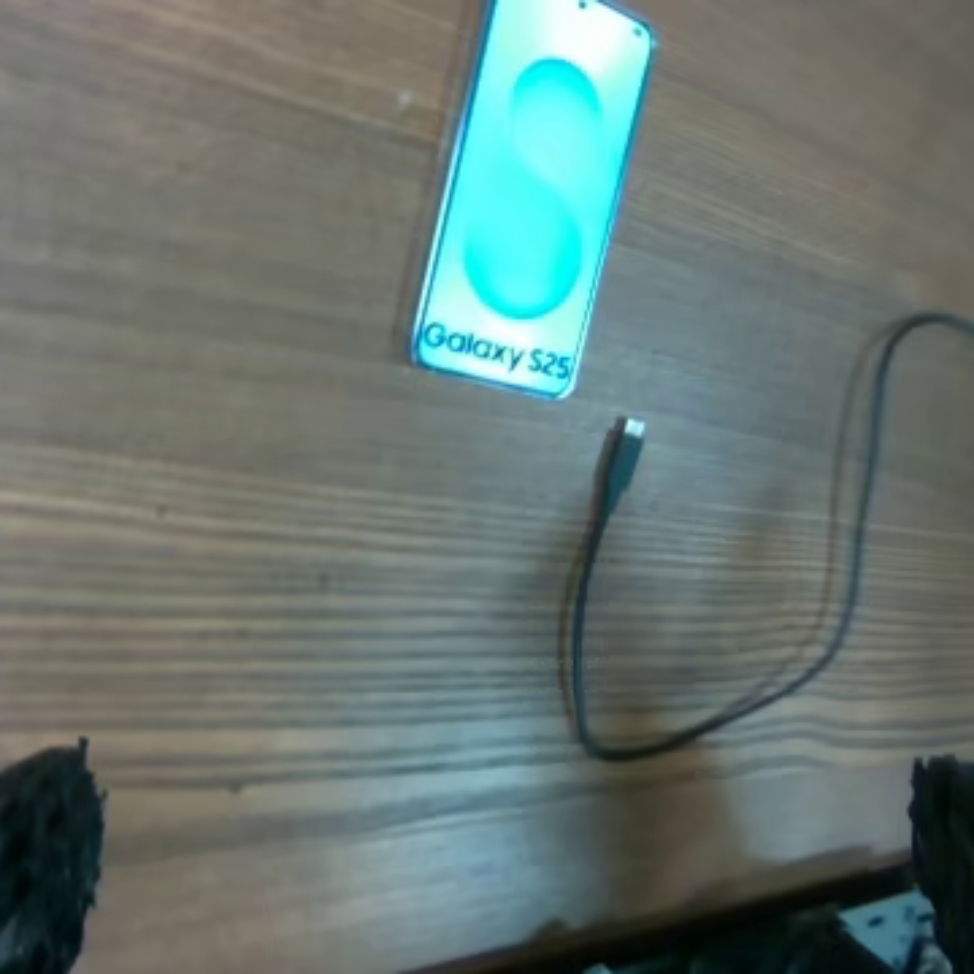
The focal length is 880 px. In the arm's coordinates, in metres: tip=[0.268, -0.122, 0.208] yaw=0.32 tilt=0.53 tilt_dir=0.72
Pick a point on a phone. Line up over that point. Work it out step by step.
Phone: pixel (566, 50)
Going straight down, the gripper lands at: (192, 431)
Offset right in the picture ≈ 0.138 m
Offset up in the picture ≈ 0.130 m
Picture right, in the arm's axes = (cos(yaw), sin(yaw)) = (cos(0.32), sin(0.32)) = (0.949, 0.315)
Picture up, in the arm's axes = (-sin(yaw), cos(yaw)) = (-0.315, 0.949)
Move = offset right · picture right + offset up · picture up = 0.138 · (0.949, 0.315) + 0.130 · (-0.315, 0.949) = (0.090, 0.167) m
Target = tip + move = (0.268, -0.122) + (0.090, 0.167) = (0.358, 0.045) m
Distance to move = √(0.090² + 0.167²) = 0.190 m
Lined up before moving (within 0.02 m)? 0.190 ≥ 0.02, so no
